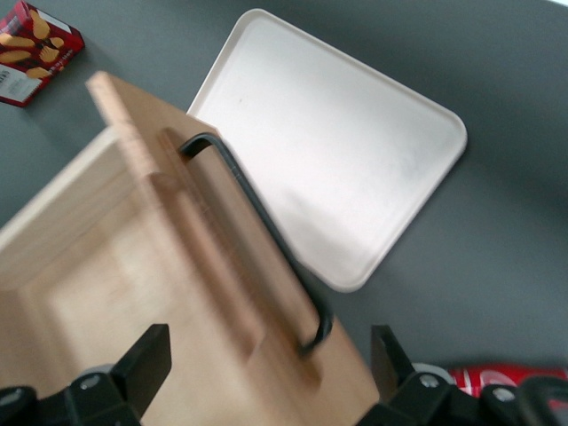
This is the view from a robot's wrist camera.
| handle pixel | 272,228 |
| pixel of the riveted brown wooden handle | Riveted brown wooden handle not visible |
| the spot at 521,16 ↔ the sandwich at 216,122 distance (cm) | No sandwich in this image |
